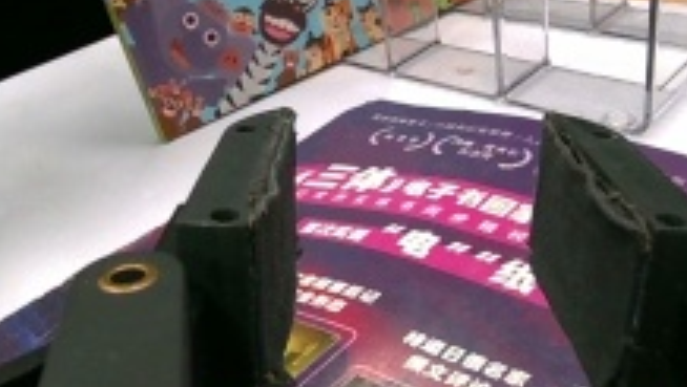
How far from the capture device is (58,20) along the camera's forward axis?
1036 mm

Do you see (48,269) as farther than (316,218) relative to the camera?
Yes

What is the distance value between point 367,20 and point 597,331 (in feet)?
1.247

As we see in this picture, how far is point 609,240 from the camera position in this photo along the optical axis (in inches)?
3.24

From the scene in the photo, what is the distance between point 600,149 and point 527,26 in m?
0.303

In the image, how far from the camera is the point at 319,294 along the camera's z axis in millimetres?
196

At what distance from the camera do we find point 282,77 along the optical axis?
1.386 feet

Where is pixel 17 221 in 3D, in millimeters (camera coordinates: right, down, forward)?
(-163, 14, 348)

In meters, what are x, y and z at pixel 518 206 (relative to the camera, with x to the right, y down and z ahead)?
(0.054, 0.004, 0.212)

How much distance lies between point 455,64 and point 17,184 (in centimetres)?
25.8

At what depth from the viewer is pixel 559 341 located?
0.545 feet

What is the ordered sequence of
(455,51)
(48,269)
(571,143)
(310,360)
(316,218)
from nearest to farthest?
(571,143) < (310,360) < (316,218) < (48,269) < (455,51)

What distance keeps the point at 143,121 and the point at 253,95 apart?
0.070m

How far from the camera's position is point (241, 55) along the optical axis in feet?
1.316

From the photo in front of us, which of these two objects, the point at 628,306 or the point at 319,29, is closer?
the point at 628,306

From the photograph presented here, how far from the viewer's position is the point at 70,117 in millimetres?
447

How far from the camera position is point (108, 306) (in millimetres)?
68

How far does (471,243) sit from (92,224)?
0.676ft

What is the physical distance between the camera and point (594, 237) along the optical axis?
86 millimetres

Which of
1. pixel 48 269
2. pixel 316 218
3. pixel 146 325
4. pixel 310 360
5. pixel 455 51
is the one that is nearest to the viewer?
pixel 146 325

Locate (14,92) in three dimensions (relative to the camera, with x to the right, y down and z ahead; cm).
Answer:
(-24.0, -7.4, 50.1)

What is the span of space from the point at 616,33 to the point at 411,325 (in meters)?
0.299

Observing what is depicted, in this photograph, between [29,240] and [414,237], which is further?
[29,240]
